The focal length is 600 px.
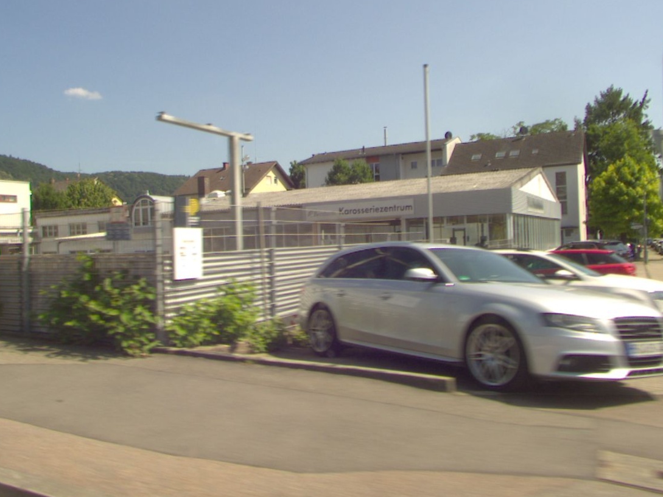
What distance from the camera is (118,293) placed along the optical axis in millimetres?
7163

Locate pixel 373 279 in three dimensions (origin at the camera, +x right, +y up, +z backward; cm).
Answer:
(52, -38, -769)

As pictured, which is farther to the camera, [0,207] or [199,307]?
[0,207]

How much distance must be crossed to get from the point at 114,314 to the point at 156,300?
1.79 ft

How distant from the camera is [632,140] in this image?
230 feet

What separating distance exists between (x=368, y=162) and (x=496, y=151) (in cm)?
1451

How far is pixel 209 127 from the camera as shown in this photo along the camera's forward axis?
840cm

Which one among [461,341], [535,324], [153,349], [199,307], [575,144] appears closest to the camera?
[535,324]

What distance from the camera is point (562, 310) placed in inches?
200

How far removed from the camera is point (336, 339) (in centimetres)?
751

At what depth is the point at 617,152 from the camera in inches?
2748

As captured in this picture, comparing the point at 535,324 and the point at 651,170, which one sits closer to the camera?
the point at 535,324

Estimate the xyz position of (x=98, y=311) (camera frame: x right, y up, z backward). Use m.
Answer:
(-2.68, -0.69, -6.68)

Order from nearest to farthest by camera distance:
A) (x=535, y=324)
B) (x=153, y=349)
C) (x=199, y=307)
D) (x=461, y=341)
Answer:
(x=535, y=324) < (x=461, y=341) < (x=153, y=349) < (x=199, y=307)

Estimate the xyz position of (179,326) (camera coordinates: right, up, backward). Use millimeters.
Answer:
(-1768, -881, -6843)

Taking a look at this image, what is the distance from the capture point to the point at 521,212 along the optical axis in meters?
29.7

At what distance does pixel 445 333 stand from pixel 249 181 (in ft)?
245

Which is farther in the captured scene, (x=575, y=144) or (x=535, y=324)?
(x=575, y=144)

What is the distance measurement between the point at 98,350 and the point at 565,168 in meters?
60.3

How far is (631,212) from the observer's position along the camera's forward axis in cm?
5445

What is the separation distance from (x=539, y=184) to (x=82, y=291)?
3294cm

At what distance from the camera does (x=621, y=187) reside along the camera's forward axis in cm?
5472

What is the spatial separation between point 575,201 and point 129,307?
197ft
